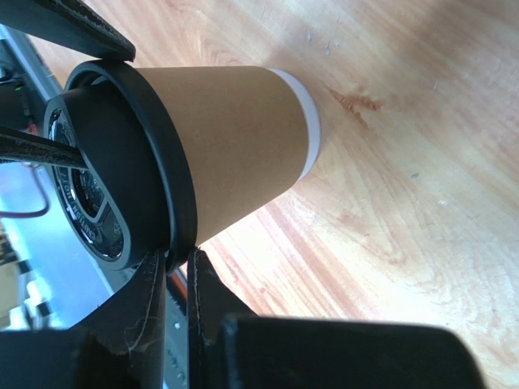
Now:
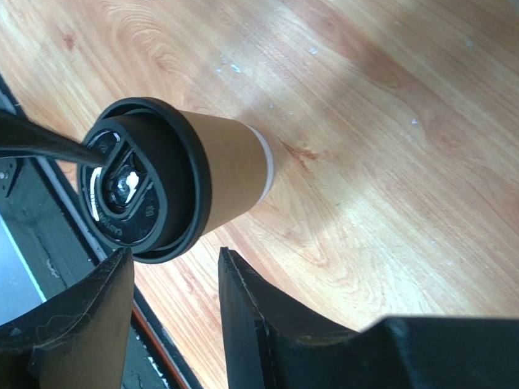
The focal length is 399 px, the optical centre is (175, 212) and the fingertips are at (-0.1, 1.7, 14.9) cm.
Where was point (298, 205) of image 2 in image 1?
[356, 177]
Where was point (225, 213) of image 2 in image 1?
[245, 200]
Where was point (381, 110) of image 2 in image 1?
[488, 14]
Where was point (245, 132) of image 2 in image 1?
[271, 82]
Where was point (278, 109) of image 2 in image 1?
[318, 39]
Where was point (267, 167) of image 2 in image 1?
[307, 128]
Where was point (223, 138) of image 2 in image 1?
[223, 102]
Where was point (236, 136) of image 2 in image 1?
[251, 93]
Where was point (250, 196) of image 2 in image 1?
[283, 173]
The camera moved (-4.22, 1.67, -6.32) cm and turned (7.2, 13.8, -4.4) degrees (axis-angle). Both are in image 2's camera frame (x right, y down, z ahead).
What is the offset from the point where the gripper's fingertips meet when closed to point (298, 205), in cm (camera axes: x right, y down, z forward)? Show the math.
Same point in image 1: (356, 177)
Lens distortion: small
Without the rotation = (356, 177) rotated by (-7.2, -13.8, 4.4) degrees = (250, 238)
Parallax in x = 250 - 298 = -48 px
Pixels from centre = 250 - 175 = 75 px
Depth = (focal length · move right - pixels from centre · move ahead) / parallax = (399 · (-4.22) - 75 · (-6.32)) / (-48) = (-1683.78 - (-474)) / (-48) = -1209.78 / (-48) = 25.2 cm
Right of the camera = (x - centre x) · depth / focal length = (298 - 175) · 25.2 / 399 = 7.8 cm
Down from the camera = (y - centre y) · depth / focal length = (205 - 212) · 25.2 / 399 = -0.4 cm
From the fingertips = (right, down, depth) - fingertips = (7.8, -0.4, 25.2) - (-0.1, 1.7, 14.9) = (7.9, -2.1, 10.3) cm
Between the fingers? no
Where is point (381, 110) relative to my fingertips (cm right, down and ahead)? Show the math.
Same point in image 1: (488, 14)
Lens distortion: small
Without the rotation = (488, 14) rotated by (-7.2, -13.8, 4.4) degrees = (355, 112)
Parallax in x = 355 - 381 = -26 px
Pixels from centre = 355 - 175 = 180 px
Depth = (focal length · move right - pixels from centre · move ahead) / parallax = (399 · (-4.22) - 180 · (-6.32)) / (-26) = (-1683.78 - (-1137.6)) / (-26) = -546.18 / (-26) = 21.0 cm
Right of the camera ≈ 11.0 cm
Down from the camera ≈ -5.5 cm
From the fingertips = (right, down, depth) - fingertips = (11.0, -5.5, 21.0) - (-0.1, 1.7, 14.9) = (11.1, -7.2, 6.1) cm
Between the fingers? no
